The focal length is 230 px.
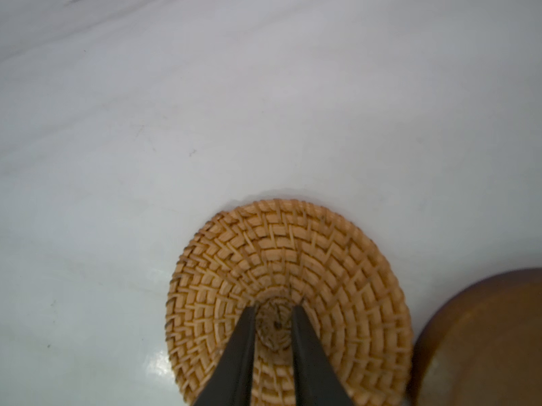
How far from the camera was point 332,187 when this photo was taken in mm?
98

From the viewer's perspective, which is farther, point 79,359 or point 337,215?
point 79,359

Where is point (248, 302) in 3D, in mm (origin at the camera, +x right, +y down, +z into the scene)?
(-9, 38, 94)

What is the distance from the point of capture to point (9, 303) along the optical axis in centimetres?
12.6

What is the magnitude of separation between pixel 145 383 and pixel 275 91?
14.3 centimetres

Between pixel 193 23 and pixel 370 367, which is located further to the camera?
pixel 193 23

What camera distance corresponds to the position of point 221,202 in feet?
0.349

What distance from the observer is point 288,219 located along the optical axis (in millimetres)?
93

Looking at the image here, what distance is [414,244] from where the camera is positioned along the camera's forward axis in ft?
0.304

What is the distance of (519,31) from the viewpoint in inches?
3.39

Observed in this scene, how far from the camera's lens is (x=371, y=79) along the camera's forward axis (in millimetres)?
95

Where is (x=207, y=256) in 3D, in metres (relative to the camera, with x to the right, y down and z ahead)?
(-0.027, 0.021, 0.098)

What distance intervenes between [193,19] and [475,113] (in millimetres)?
132

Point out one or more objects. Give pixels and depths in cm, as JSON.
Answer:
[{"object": "dark brown disc coaster", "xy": [517, 333], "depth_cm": 7.9}, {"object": "round rattan coaster", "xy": [282, 253], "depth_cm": 9.2}]

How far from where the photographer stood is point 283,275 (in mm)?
92

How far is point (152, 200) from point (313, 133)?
0.083 m

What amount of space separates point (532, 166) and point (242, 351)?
0.401 feet
